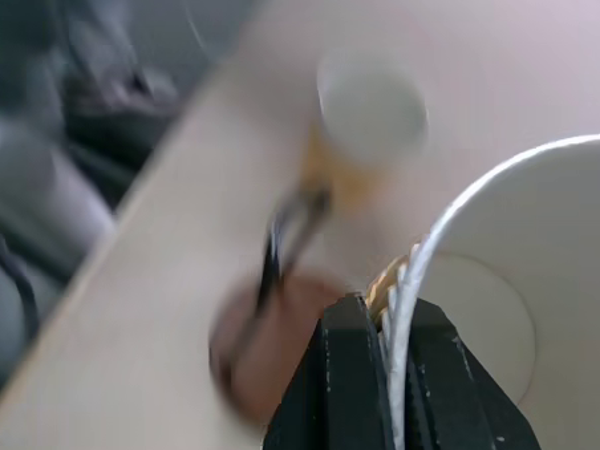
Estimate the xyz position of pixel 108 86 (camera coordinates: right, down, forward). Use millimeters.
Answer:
(-382, -275, 1070)

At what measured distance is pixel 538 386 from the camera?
13.8 cm

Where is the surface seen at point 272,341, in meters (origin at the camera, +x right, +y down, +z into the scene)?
(-0.016, 0.071, 0.315)

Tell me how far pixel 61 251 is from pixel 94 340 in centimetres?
22.9

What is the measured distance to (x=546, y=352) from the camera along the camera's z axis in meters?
0.14

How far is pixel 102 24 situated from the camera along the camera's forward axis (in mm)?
953

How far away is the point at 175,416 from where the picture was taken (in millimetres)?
291

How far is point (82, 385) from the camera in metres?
0.29

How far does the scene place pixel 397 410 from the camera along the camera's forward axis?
0.211 ft

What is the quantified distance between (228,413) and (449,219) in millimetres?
252

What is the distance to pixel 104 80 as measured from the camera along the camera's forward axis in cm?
105.5

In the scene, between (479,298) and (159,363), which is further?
(159,363)

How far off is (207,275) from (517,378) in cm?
22.6

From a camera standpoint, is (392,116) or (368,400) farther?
(392,116)

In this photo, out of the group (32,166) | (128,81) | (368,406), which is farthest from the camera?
(128,81)

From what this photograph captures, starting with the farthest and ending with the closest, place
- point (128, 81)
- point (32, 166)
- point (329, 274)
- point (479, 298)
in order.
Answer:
point (128, 81) → point (32, 166) → point (329, 274) → point (479, 298)

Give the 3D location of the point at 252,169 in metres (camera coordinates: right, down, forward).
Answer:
(-0.033, -0.039, 0.378)

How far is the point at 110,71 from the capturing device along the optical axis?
1050mm

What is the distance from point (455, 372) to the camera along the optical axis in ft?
0.22

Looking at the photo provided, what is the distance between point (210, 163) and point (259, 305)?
0.11 meters

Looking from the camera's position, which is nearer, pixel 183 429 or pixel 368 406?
pixel 368 406

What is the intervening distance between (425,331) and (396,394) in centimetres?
1.1

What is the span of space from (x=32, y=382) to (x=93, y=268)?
0.236 feet
